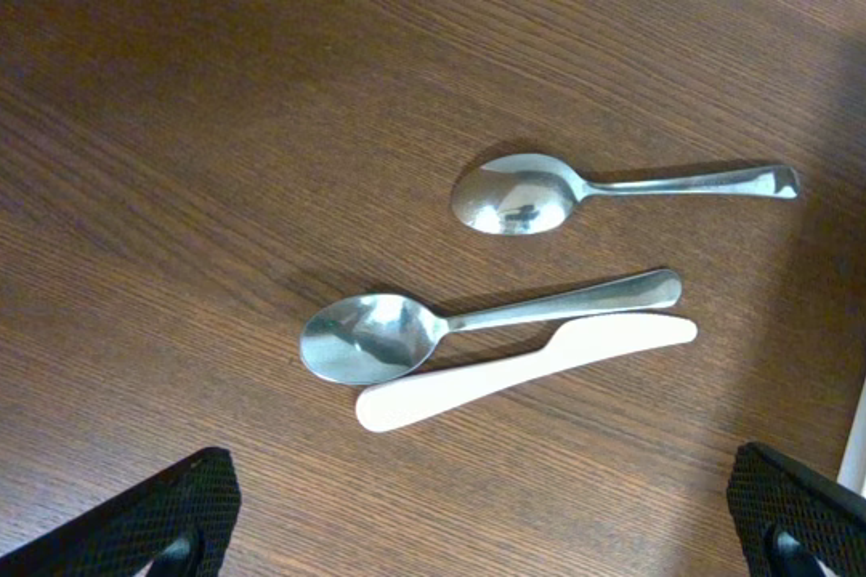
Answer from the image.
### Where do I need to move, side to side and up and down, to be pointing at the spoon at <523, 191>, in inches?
0.7 inches to the right, 0.0 inches up

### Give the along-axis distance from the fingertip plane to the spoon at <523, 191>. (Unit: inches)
~7.5 inches

